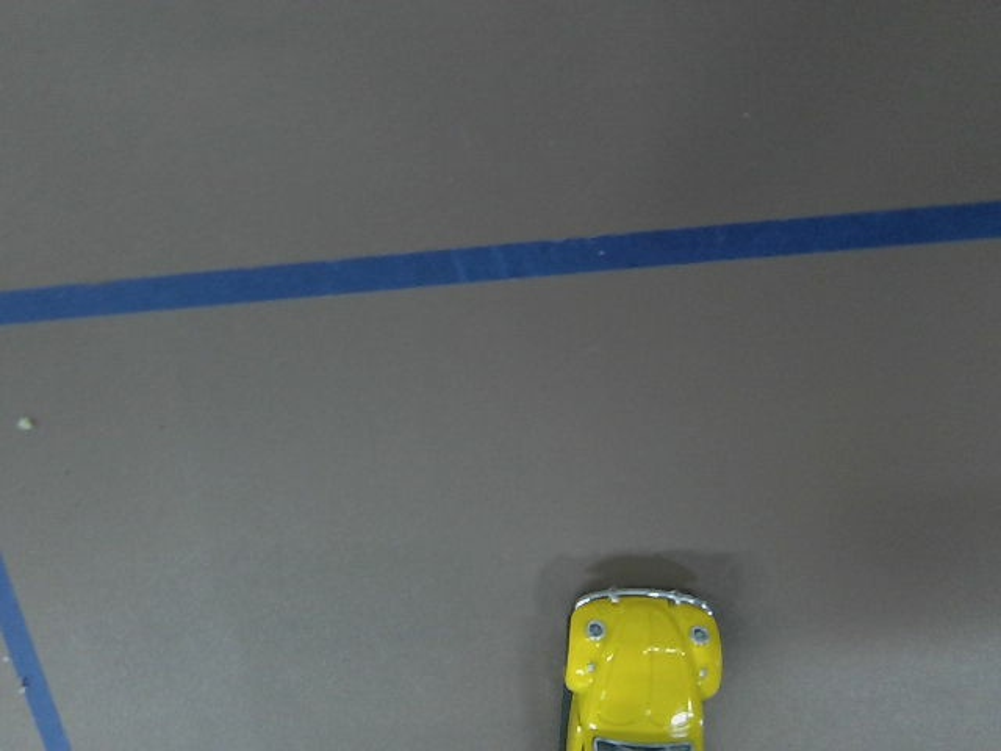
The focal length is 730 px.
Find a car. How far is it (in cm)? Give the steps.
Location: (645, 648)
Edges: (566, 669), (721, 669)
Size in pixels = 721 - 566 = 155 px
True size: about 4.7 cm
Depth = focal length * true size / size in pixels = 730 * 4.7 / 155 = 22.1 cm
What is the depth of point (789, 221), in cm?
20.1
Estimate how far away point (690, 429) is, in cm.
22.1
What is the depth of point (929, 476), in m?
0.223
